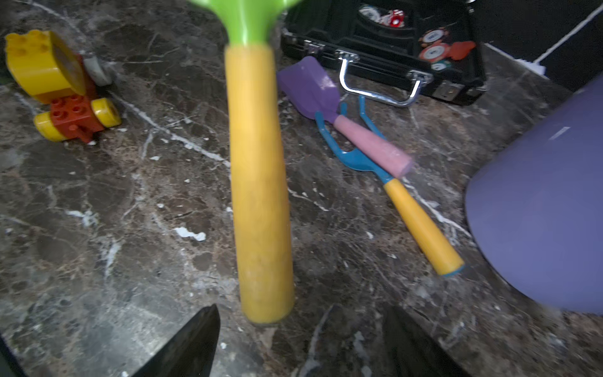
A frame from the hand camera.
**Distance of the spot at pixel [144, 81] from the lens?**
270 mm

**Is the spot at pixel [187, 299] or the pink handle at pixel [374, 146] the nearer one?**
the spot at pixel [187, 299]

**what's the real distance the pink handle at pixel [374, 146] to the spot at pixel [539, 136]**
131 mm

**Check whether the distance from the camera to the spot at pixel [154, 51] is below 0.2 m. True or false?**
false

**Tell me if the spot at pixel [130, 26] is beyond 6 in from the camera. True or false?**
true

